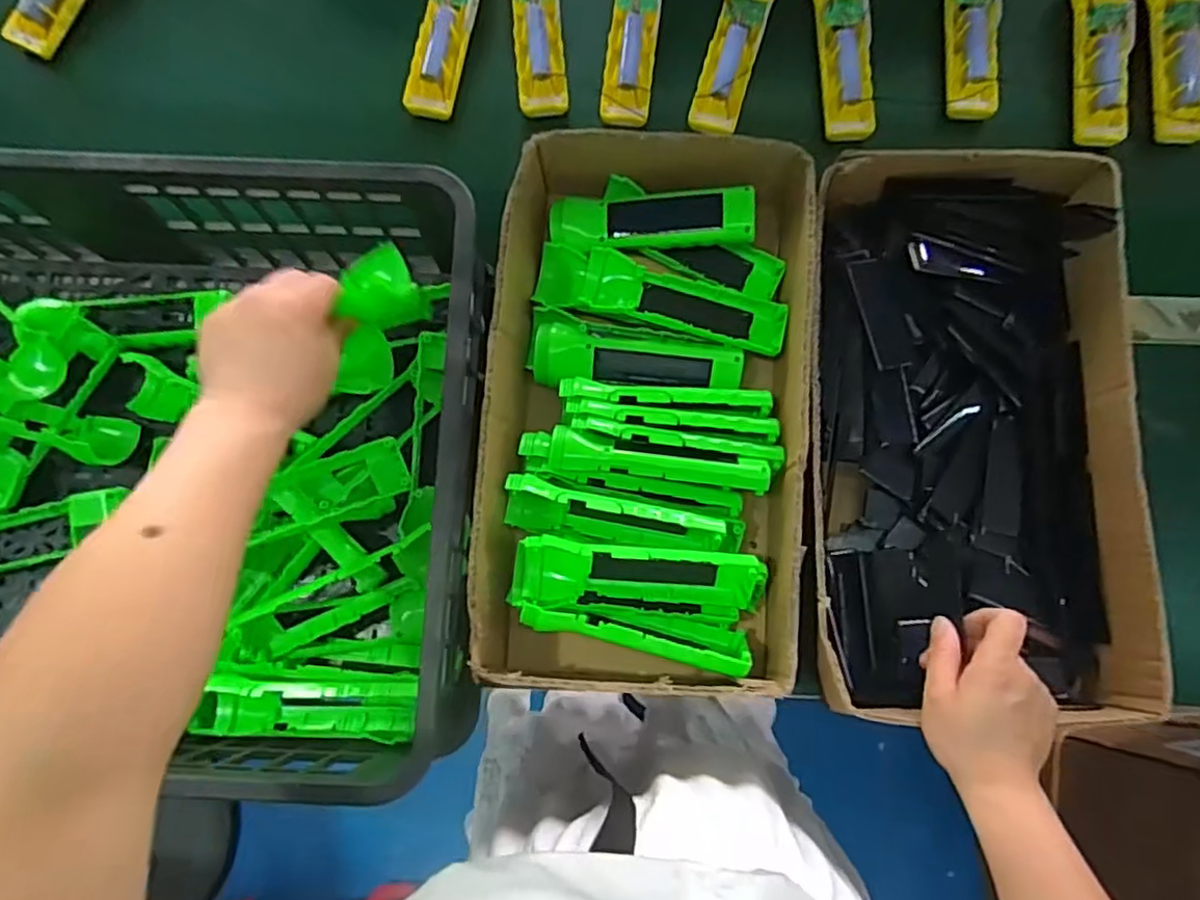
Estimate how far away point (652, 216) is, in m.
0.54
